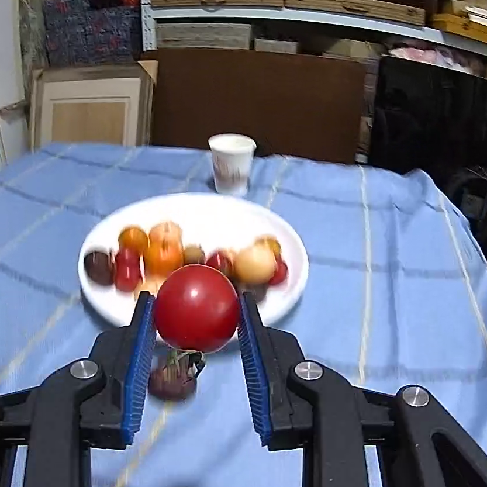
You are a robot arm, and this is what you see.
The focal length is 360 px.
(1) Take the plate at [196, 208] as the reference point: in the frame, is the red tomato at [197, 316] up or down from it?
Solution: down
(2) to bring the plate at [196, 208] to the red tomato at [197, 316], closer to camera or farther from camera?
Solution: closer
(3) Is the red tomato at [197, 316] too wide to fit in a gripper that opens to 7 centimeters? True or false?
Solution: false
